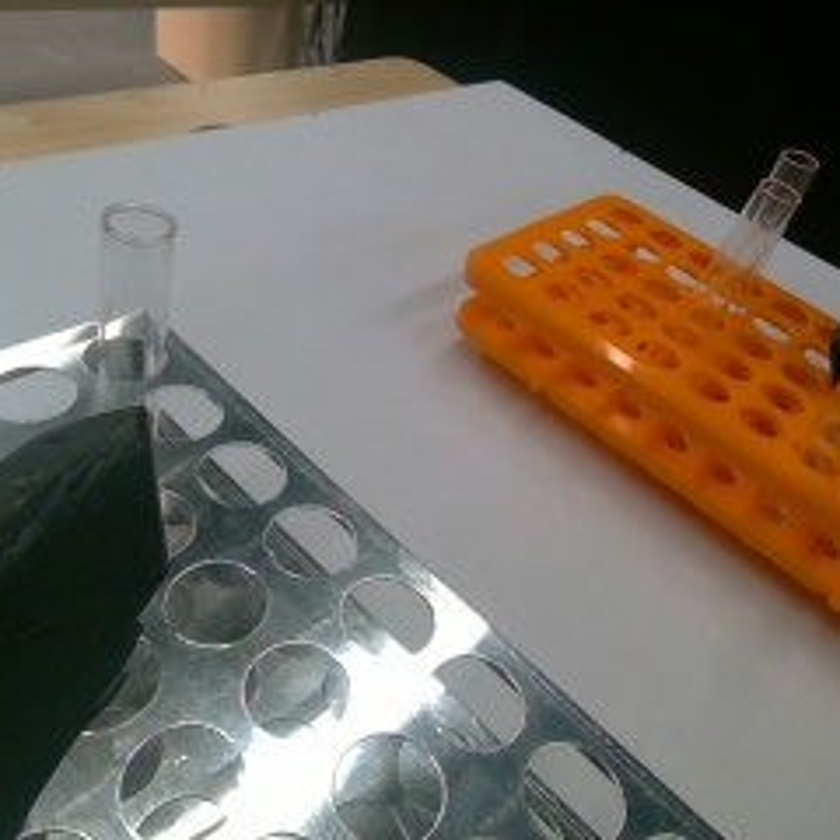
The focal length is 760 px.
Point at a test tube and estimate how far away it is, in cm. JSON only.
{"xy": [138, 225], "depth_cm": 16.3}
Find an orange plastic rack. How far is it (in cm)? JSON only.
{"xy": [694, 393], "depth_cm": 27.5}
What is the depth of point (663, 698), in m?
0.234
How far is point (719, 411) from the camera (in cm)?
26.9
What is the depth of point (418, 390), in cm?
31.4
